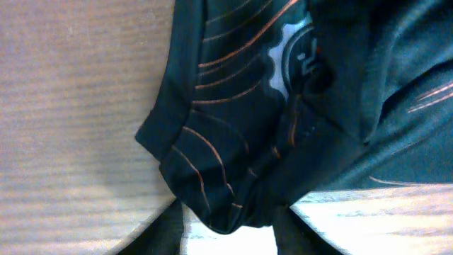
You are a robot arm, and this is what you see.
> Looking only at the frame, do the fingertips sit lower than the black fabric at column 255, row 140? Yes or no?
Yes.
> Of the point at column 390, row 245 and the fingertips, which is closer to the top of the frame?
The fingertips are nearer the top of the frame than the point at column 390, row 245.
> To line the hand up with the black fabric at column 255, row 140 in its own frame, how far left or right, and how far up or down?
It's 13 millimetres right and 23 millimetres up in the gripper's frame.
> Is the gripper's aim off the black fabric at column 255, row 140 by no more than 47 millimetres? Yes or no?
Yes.
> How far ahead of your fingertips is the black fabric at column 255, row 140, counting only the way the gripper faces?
Around 17 millimetres to go.
